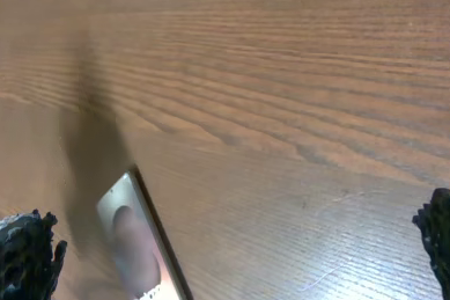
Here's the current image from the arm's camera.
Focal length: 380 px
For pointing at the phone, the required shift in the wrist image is down.
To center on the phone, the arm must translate left.
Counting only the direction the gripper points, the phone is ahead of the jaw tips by 0.22 m.
